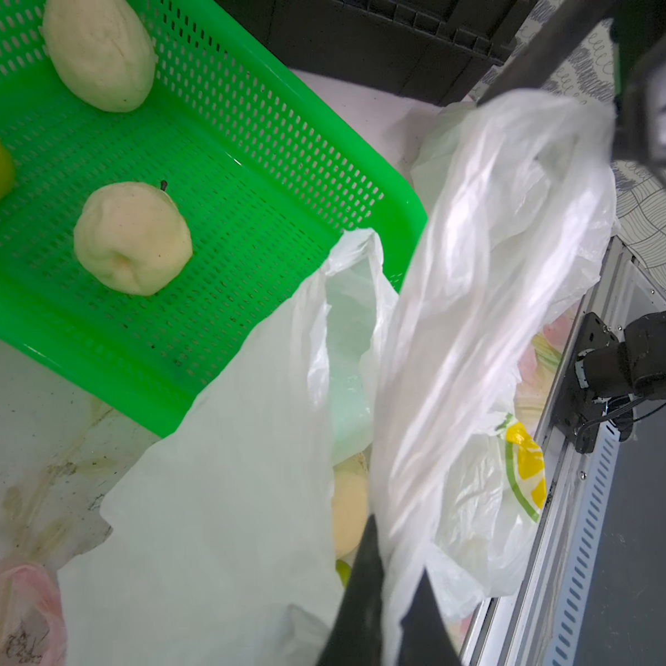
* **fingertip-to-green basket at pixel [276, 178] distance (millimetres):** 351
